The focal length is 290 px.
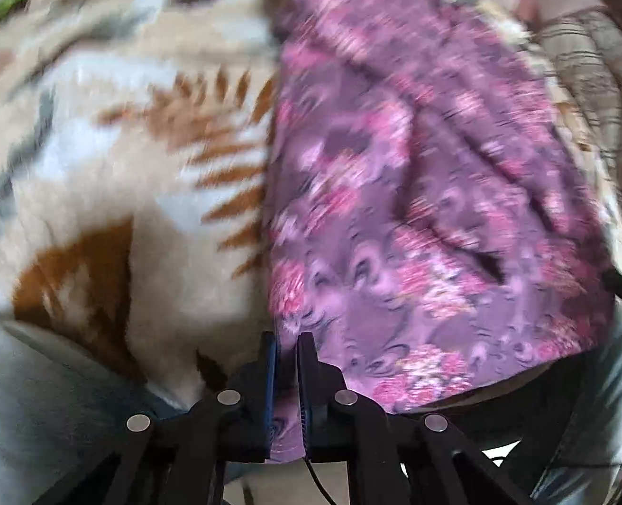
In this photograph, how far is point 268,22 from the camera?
212 mm

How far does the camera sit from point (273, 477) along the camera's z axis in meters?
0.468

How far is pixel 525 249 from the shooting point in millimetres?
184

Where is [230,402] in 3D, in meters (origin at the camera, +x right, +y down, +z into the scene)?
(-0.022, 0.041, 0.071)

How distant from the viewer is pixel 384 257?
0.160 m

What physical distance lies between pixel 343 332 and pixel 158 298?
0.097 metres

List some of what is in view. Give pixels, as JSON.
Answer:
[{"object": "striped sofa cover", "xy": [598, 106]}]

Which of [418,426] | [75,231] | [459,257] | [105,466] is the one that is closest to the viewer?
[105,466]

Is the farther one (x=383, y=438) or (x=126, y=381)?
(x=126, y=381)

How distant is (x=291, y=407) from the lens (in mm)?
113

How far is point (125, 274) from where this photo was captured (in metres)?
0.131

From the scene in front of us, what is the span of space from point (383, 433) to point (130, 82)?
24.0 centimetres

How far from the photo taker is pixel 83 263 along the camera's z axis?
12.3 centimetres

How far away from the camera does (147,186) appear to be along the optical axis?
0.467 feet

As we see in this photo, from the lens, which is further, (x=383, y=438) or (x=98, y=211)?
(x=98, y=211)

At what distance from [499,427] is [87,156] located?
0.485 metres

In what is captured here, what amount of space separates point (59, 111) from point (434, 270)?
0.272m

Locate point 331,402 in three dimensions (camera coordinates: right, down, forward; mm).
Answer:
(6, 42, 74)
